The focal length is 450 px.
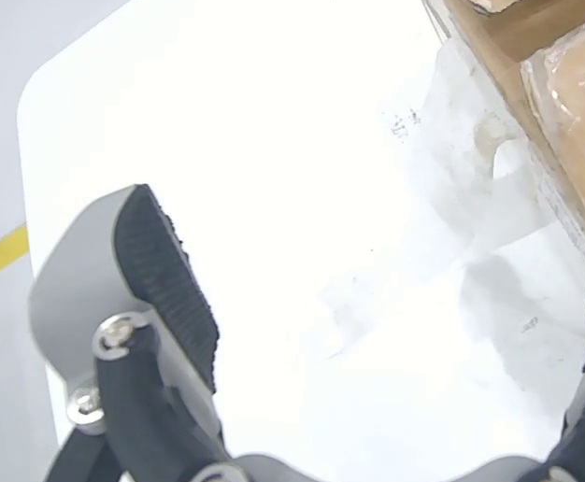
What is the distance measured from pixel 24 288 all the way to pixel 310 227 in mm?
1382

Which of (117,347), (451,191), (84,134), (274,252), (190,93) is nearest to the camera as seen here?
(117,347)

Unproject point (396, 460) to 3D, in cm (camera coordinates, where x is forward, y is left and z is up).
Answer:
(30.2, -6.9, -14.8)

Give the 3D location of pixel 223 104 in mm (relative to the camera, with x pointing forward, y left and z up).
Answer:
(408, 61, 122)

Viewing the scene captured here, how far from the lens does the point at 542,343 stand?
0.260 metres

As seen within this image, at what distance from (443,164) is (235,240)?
18.0 centimetres

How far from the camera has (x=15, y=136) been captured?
5.276 feet

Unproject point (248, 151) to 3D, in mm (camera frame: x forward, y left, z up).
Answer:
(389, 37, 76)

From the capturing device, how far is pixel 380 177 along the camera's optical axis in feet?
1.070

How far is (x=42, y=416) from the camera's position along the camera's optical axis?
4.521ft

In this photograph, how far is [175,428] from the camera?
0.246 feet

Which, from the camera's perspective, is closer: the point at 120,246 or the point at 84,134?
the point at 120,246

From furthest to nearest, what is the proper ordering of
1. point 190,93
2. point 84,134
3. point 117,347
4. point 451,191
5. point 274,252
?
point 84,134 > point 190,93 > point 274,252 > point 451,191 > point 117,347

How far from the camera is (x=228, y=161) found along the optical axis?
0.398 metres

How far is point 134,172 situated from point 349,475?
1.063 ft

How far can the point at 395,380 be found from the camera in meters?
0.308

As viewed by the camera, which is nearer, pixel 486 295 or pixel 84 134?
pixel 486 295

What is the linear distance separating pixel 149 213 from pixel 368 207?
0.241 m

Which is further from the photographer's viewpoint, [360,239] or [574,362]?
[360,239]

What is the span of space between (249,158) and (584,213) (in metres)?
0.304

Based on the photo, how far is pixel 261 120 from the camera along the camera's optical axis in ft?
1.266

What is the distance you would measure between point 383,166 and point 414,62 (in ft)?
0.279

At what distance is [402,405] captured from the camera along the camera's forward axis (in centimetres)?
30.4
